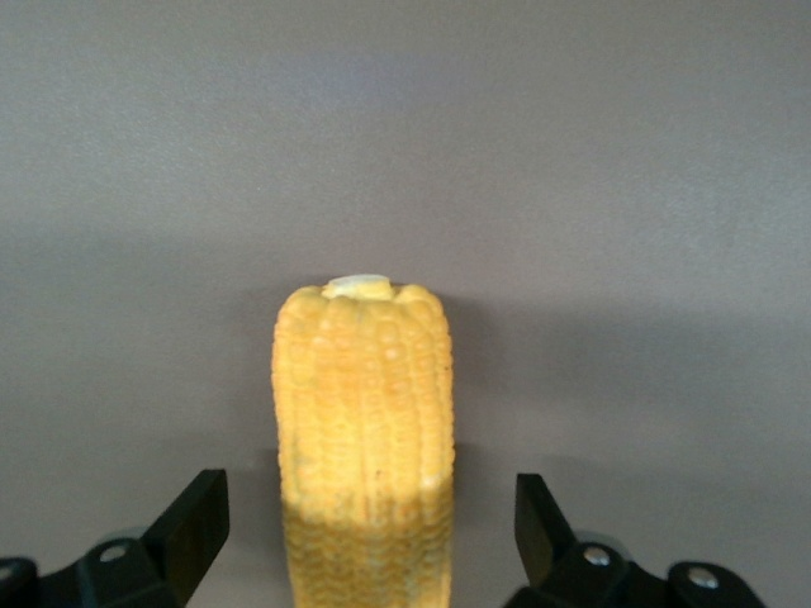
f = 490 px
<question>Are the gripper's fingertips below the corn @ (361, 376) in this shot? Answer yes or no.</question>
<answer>Yes.</answer>
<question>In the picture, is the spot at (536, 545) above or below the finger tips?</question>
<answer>Below.</answer>
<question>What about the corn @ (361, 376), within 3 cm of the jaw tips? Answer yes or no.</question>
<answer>No.</answer>
